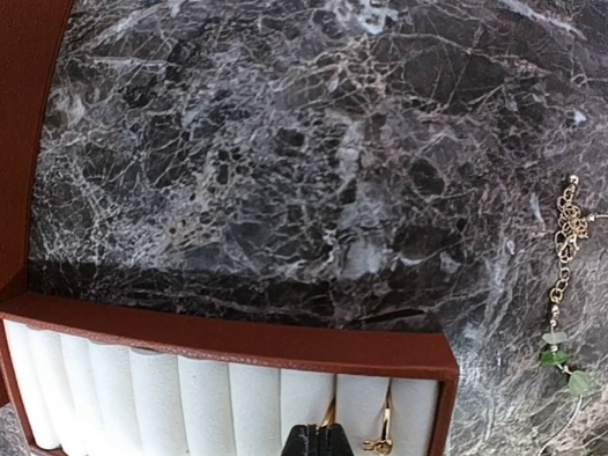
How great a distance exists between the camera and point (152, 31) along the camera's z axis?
0.367 feet

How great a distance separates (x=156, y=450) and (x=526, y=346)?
0.119 meters

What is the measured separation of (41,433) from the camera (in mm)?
116

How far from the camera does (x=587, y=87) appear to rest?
3.63 inches

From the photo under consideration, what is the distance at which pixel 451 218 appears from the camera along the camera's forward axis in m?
0.105

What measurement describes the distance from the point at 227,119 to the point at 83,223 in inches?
2.50

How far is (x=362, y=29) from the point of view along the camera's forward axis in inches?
4.01

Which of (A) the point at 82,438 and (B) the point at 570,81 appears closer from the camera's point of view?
(B) the point at 570,81

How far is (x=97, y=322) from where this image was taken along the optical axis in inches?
4.31

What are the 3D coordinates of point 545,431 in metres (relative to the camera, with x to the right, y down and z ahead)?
(0.083, 0.070, 0.107)

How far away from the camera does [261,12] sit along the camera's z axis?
0.347 ft

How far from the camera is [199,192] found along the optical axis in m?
0.116

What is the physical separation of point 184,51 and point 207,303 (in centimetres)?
7.9

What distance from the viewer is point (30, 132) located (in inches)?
4.63

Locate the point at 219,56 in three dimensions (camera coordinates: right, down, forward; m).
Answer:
(-0.026, -0.051, 0.109)

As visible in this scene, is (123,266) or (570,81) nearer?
(570,81)

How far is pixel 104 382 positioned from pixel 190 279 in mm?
43

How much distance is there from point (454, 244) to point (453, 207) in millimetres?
10

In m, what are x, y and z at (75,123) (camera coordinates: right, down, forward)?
(-0.080, -0.037, 0.120)

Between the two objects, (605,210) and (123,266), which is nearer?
(605,210)

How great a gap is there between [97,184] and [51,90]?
43mm
